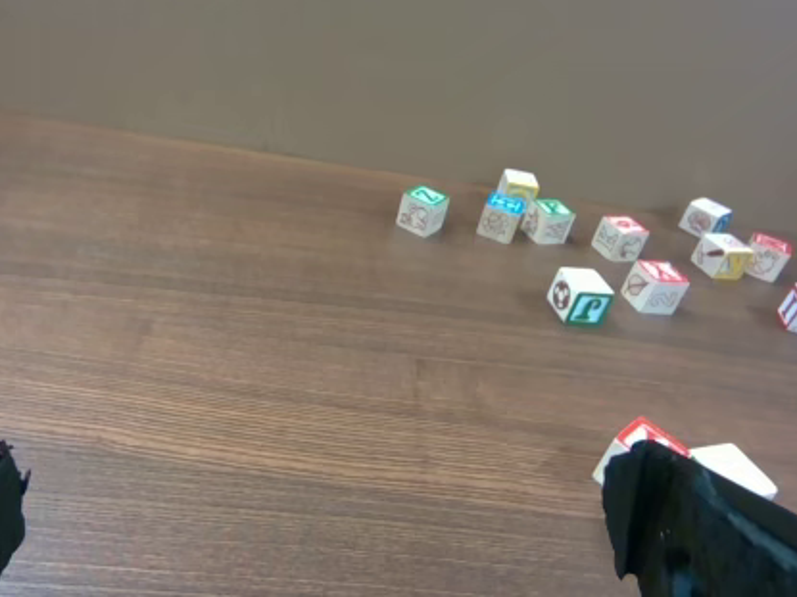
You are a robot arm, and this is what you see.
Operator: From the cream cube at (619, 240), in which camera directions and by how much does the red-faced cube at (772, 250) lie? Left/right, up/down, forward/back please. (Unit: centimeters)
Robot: right by 14.2 cm, down by 0.8 cm, forward by 1.1 cm
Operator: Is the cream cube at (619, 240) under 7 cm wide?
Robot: yep
